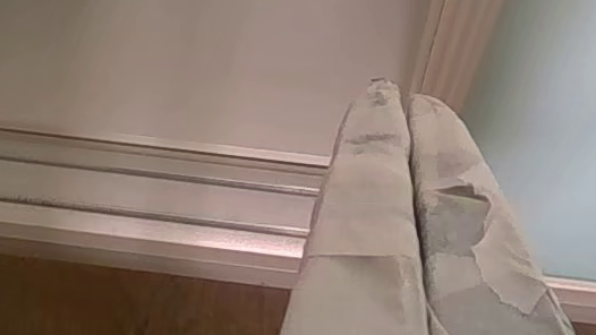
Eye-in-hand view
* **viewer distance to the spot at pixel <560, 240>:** 53.1 centimetres.
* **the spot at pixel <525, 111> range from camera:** 36.9 centimetres.
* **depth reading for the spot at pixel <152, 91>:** 71.2 centimetres.
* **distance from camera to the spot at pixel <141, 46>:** 73.0 centimetres.
